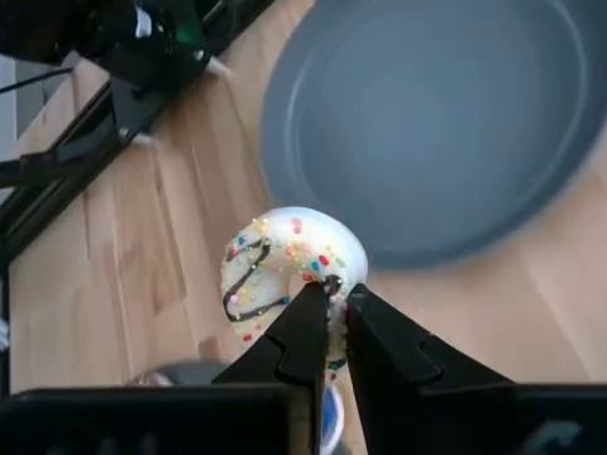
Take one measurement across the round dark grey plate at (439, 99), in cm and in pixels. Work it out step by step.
True size ≈ 18.3 cm
Edges: (262, 133), (597, 133)
Size in pixels = 597 − 262 = 335 px
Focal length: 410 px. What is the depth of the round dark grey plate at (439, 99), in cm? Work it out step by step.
Distance from the camera = focal length × true size / size in pixels = 410 × 18.3 / 335 = 22.4 cm
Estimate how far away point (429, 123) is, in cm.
22.5
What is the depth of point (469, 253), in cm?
19.9
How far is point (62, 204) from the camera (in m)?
0.462
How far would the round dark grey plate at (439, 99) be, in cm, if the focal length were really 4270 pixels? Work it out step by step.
Distance from the camera = focal length × true size / size in pixels = 4270 × 18.3 / 335 = 233.3 cm
